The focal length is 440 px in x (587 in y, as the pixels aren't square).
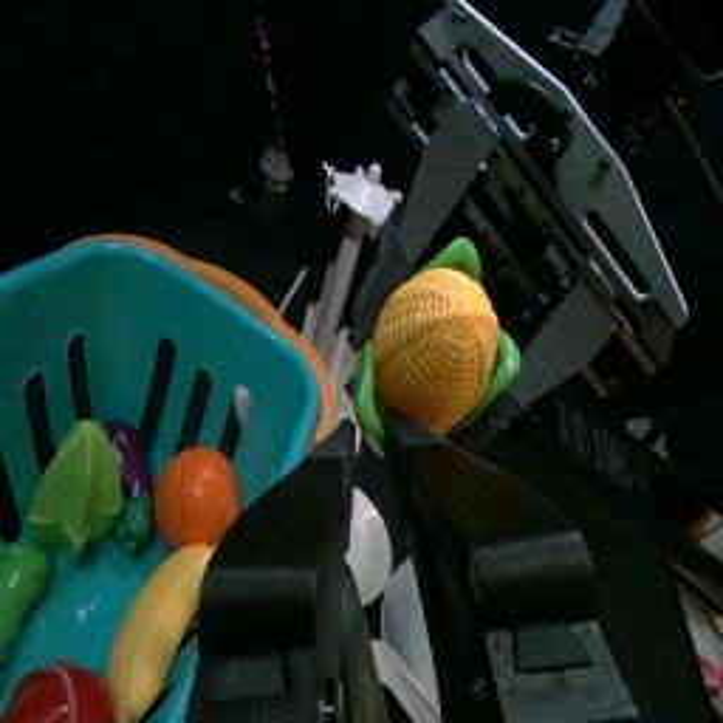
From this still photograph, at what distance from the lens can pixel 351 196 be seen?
34.7cm

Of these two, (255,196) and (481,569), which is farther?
(255,196)

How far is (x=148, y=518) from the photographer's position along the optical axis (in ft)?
1.029

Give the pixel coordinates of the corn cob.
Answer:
(439, 345)

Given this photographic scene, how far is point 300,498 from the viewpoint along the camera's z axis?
0.094 meters

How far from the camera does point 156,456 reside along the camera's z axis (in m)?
0.355

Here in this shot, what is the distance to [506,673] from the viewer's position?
0.067 m

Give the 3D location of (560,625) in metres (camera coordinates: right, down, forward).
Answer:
(0.033, 0.032, 0.070)

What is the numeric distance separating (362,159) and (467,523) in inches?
29.94

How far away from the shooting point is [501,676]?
0.219 ft

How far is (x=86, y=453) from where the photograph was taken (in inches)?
10.68

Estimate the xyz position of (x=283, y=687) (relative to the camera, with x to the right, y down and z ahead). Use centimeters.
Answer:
(-1.1, 3.7, 6.7)

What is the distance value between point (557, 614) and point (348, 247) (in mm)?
313

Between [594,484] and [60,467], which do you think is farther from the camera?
[594,484]

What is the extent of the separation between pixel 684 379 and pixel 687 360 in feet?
0.093

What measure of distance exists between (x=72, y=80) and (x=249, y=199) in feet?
1.138

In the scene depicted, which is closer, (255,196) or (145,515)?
(145,515)

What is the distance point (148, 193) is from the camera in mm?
544
